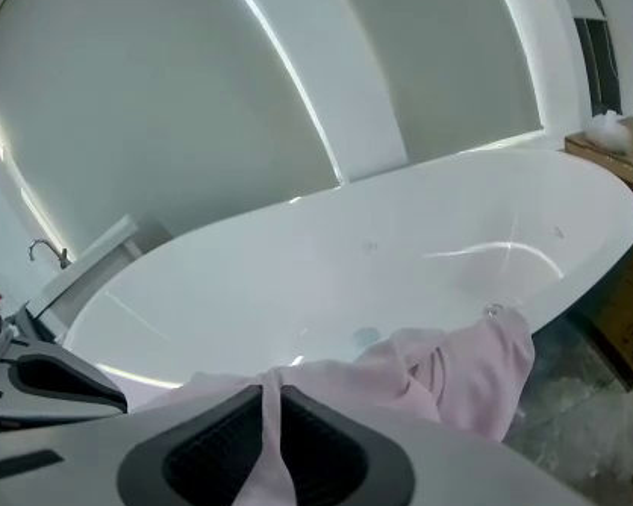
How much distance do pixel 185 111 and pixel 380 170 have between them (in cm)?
75.6

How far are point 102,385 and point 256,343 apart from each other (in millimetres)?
664

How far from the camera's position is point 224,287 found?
0.71 metres

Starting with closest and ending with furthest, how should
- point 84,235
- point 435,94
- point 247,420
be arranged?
1. point 247,420
2. point 435,94
3. point 84,235

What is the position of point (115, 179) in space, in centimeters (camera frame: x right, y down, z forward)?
(-92.0, -37.8, 81.1)

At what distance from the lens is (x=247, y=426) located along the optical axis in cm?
7.7

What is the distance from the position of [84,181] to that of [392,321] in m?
1.53

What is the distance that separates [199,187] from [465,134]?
1120 mm

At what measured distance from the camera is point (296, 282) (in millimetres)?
767

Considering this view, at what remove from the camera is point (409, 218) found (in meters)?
0.73

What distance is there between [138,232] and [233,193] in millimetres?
569

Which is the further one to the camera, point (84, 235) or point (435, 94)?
point (84, 235)

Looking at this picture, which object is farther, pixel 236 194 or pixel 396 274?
pixel 236 194

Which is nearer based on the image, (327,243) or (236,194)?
(327,243)

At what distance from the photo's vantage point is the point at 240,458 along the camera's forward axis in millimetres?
71

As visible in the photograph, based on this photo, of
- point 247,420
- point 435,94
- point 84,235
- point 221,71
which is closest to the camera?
point 247,420

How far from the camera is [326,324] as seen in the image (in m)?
0.77

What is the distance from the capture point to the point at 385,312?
2.444 ft

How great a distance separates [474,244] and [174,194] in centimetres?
116.3

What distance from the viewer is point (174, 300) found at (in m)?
0.60

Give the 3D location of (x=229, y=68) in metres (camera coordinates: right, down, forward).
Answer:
(-0.283, -0.684, 0.687)

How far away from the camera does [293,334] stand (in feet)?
2.51

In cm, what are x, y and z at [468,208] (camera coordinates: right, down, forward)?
(47.4, -14.3, 67.5)
